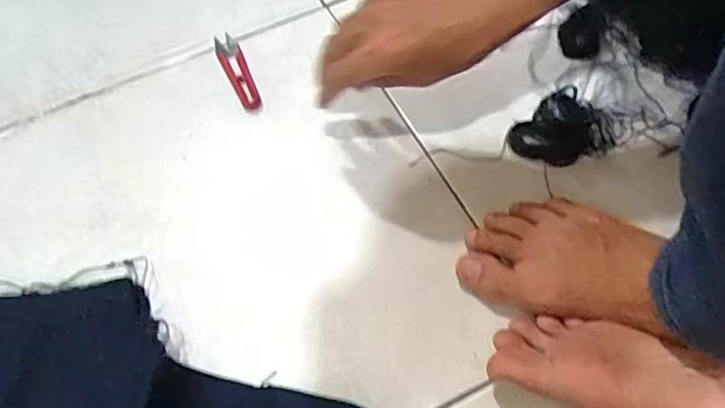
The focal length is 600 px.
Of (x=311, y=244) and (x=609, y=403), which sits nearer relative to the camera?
(x=609, y=403)

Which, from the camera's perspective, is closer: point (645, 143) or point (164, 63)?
point (645, 143)

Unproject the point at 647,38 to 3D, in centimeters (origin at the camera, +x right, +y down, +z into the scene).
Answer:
(25.9, -15.1, 54.2)

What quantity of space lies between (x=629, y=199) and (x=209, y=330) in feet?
1.129

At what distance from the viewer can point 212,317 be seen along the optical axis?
446 mm

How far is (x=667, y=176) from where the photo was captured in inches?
18.93

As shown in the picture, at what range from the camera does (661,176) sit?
18.98 inches

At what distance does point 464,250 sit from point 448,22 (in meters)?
0.170

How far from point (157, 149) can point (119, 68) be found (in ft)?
1.321

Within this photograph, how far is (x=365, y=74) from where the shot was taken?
16.06 inches

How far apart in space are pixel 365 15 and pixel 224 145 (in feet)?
0.628

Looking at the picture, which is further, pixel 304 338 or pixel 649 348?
pixel 304 338

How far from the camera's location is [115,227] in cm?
49.1

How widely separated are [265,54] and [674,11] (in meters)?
0.378

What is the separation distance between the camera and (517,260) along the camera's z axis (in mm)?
437

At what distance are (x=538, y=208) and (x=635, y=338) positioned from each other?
116 millimetres

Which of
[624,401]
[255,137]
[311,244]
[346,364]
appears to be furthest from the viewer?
[255,137]

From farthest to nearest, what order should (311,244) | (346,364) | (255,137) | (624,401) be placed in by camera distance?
(255,137) > (311,244) > (346,364) > (624,401)

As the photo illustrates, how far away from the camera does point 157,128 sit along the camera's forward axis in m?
0.535

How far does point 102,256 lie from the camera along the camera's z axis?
47.5cm

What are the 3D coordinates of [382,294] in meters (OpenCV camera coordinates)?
(0.015, 0.069, 0.452)

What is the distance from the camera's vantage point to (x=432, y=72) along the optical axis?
1.345 feet

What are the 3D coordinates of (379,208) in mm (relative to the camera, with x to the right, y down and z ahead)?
(14, 3, 487)
